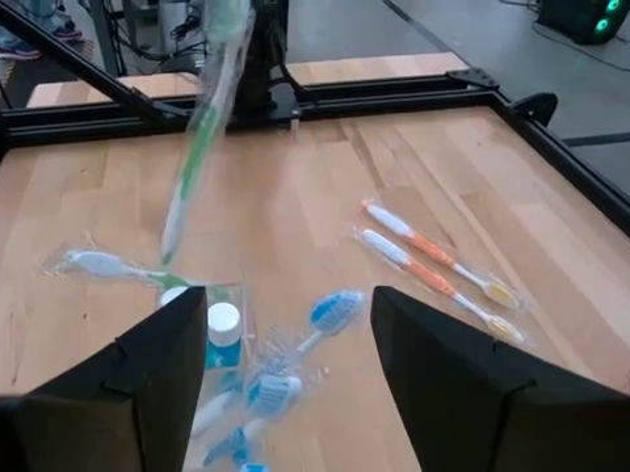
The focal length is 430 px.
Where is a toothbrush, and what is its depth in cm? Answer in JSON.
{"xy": [498, 293], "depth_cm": 40.1}
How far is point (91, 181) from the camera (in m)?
0.527
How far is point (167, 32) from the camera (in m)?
2.591
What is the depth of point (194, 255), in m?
0.442
